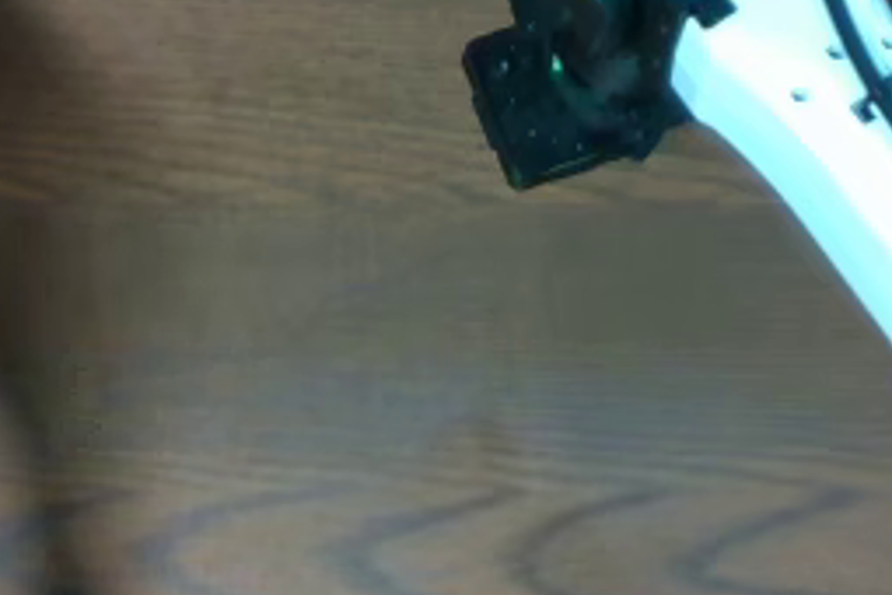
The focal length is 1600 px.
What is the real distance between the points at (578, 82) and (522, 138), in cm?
4.8
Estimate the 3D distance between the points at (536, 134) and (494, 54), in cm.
3.9
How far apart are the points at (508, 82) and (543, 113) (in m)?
0.02
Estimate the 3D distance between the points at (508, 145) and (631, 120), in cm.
5.4
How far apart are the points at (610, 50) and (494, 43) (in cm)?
14.3
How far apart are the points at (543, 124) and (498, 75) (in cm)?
2.9
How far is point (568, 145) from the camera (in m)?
0.68
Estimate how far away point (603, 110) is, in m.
0.65
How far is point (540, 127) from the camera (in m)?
0.68
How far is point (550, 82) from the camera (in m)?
0.66
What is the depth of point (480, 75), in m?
0.68
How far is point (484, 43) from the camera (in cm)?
68.4
